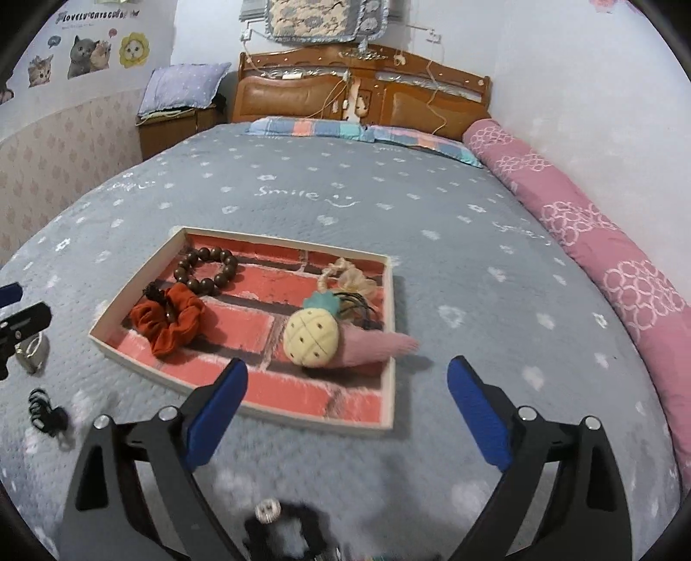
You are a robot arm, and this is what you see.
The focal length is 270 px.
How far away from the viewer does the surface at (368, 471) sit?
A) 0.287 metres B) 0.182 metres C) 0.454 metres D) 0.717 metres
B

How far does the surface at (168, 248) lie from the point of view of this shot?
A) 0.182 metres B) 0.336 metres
B

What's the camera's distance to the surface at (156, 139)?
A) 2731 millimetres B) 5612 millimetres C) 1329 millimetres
C

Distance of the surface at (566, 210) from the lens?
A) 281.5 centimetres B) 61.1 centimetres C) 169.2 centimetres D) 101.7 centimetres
B

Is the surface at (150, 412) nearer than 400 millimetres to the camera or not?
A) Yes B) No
A

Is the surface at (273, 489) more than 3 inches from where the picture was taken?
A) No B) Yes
B

